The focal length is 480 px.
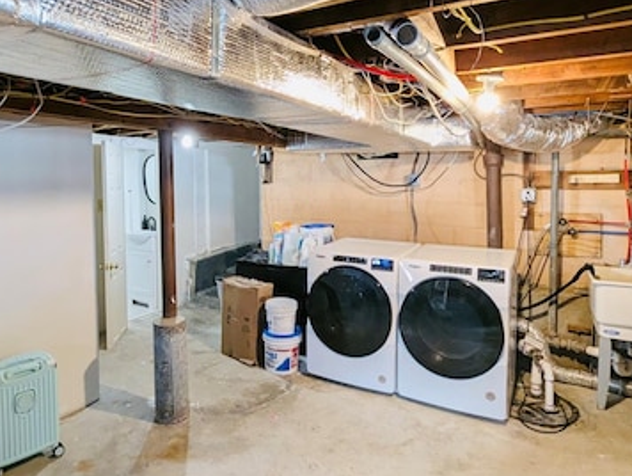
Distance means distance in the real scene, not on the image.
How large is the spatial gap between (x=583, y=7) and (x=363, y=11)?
2.46 feet

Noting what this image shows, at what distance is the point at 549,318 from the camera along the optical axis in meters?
4.18

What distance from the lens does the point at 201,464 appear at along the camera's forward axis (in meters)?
2.55

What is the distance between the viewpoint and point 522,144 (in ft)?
10.7

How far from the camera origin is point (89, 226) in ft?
9.71

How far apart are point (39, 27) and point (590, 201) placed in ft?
13.5

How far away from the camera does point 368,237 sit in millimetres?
4659

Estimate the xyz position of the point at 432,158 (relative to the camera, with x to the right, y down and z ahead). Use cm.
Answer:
(102, -72, 435)

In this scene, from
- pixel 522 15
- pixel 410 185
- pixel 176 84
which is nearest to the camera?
pixel 176 84

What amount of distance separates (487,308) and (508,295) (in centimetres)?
14

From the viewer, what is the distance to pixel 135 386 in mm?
3421

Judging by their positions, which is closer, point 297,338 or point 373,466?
point 373,466

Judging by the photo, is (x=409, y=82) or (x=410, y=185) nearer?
(x=409, y=82)

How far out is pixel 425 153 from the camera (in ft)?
14.2

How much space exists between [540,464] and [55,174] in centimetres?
308

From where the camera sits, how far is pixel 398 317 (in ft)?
10.6

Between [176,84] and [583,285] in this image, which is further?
[583,285]

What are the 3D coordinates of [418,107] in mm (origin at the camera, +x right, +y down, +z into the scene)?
(647, -847, 3091)

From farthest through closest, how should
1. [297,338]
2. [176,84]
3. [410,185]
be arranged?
[410,185], [297,338], [176,84]

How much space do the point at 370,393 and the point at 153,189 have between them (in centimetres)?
303

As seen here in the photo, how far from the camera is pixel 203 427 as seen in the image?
115 inches

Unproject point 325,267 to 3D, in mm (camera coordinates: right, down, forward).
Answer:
(59, 193, 3445)

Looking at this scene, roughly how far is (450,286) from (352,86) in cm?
151
